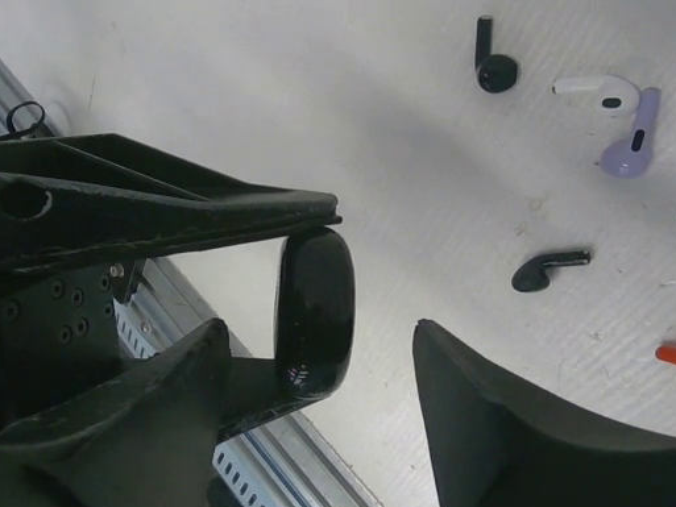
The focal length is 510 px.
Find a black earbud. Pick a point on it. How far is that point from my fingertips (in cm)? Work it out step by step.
Where the fingertips would meet: at (321, 327), depth ≈ 14.9 cm
Black earbud: at (530, 277), depth ≈ 22.0 cm
Forward = object depth - fingertip depth = 22.0 - 14.9 = 7.1 cm
Right of the fingertips ≈ 8.9 cm
Down from the fingertips ≈ -1.3 cm
Total distance = sqrt(forward^2 + right^2 + down^2) = sqrt(7.1^2 + 8.9^2 + (-1.3)^2) = 11.5 cm
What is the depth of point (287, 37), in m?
0.286
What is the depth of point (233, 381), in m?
0.159
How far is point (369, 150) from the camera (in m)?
0.268
